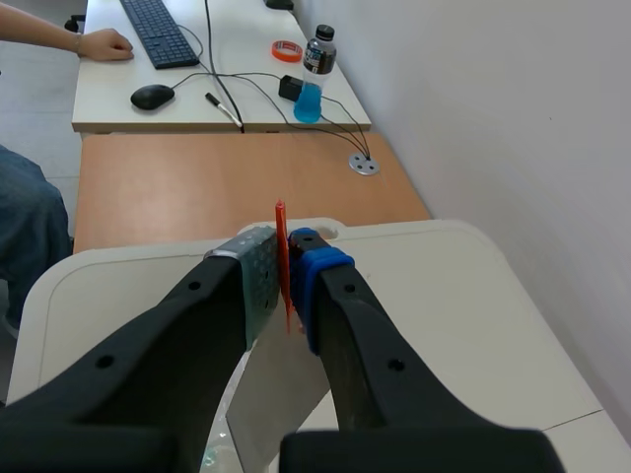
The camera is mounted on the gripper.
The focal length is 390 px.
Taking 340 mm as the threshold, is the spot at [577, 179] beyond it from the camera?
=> Yep.
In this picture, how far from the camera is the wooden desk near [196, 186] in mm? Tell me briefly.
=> 762 mm or so.
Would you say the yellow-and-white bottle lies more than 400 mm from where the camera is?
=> I'd need a view that shows the yellow-and-white bottle, and this one doesn't.
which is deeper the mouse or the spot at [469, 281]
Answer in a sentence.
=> That would be the mouse.
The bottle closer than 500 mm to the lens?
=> Nope.
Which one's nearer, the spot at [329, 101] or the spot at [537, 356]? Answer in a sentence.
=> The spot at [537, 356] sits closer.
